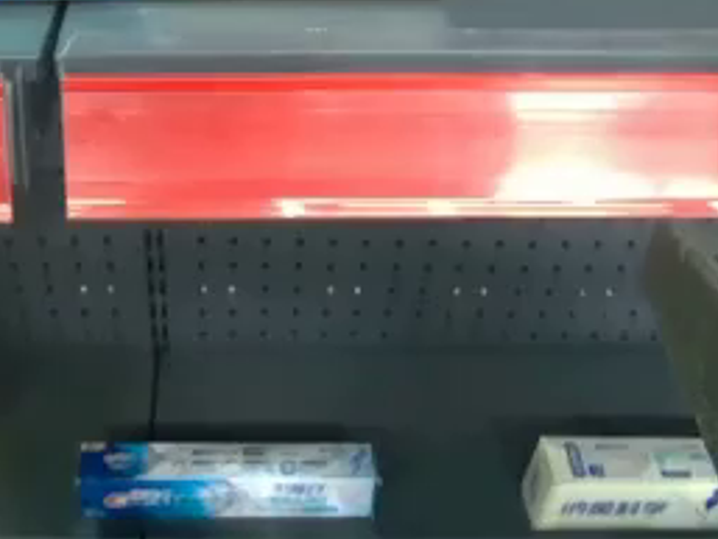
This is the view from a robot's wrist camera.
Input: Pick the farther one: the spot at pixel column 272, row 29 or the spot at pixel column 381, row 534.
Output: spot at pixel column 381, row 534
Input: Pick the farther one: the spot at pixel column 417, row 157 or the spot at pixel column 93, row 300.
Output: spot at pixel column 93, row 300
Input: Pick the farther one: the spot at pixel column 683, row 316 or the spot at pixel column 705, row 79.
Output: spot at pixel column 705, row 79
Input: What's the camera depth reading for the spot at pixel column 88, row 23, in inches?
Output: 9.7
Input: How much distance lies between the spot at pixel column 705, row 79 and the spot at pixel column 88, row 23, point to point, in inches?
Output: 6.6
